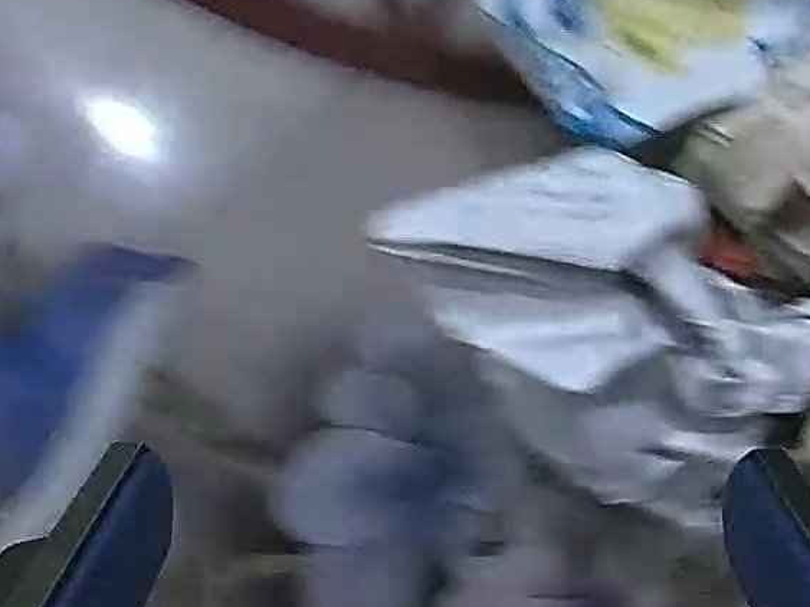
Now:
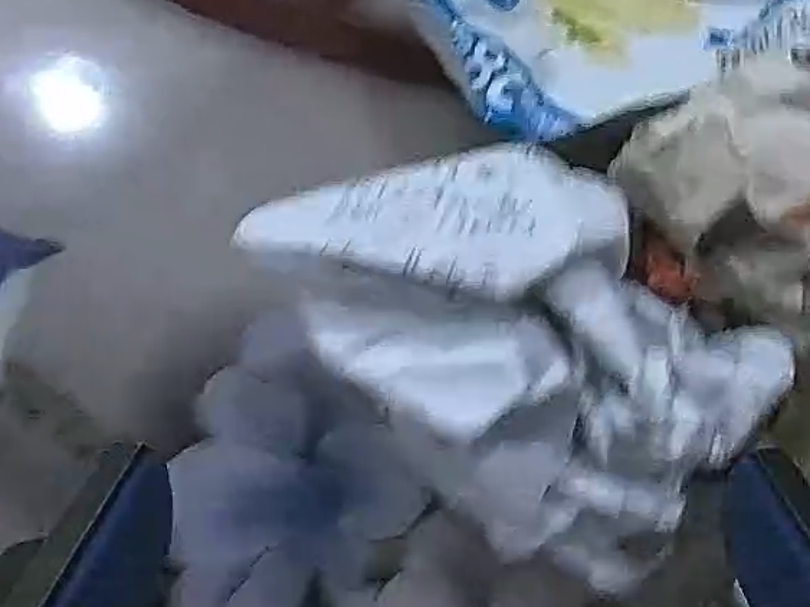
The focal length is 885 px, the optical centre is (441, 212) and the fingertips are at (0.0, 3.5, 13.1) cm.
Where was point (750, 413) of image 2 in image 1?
out of view
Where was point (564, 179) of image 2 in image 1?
[642, 173]
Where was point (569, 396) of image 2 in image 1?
[660, 361]
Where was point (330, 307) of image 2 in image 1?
[451, 292]
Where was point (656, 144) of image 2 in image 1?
[716, 141]
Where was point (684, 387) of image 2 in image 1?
[758, 350]
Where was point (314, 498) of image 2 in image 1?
[426, 476]
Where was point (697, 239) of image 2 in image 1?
[757, 221]
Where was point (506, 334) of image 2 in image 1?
[605, 307]
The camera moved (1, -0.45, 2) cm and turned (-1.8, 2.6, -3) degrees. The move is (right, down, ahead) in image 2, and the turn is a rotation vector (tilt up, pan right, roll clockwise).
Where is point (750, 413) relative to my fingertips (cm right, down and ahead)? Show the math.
Same point in image 1: out of view, so can't triangulate
Estimated depth ≈ 12.6 cm
Right of the camera ≈ 4.7 cm
Down from the camera ≈ 3.1 cm
Offset = (right, down, depth) - fingertips = (4.7, 3.1, 12.6) - (0.0, 3.5, 13.1) = (4.7, -0.4, -0.5) cm
Between the fingers? maybe
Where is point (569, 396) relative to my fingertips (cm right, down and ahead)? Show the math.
Same point in image 1: (660, 361)
Lens distortion: small
Without the rotation = (660, 361) rotated by (1.8, -2.6, 3) degrees = (610, 341)
Shift in y = 341 - 396 = -55 px
Pixels from centre = 341 - 212 = 129 px
Depth = (focal length · move down - pixels from centre · move ahead) / shift = (885 · (-0.45) - 129 · 2) / (-55) = (-398.25 - 258) / (-55) = -656.25 / (-55) = 11.9 cm
Right of the camera = (x - centre x) · depth / focal length = (569 - 441) · 11.9 / 885 = 1.7 cm
Down from the camera = (y - centre y) · depth / focal length = (396 - 212) · 11.9 / 885 = 2.5 cm
Offset = (right, down, depth) - fingertips = (1.7, 2.5, 11.9) - (0.0, 3.5, 13.1) = (1.7, -1.0, -1.2) cm
Between the fingers? maybe
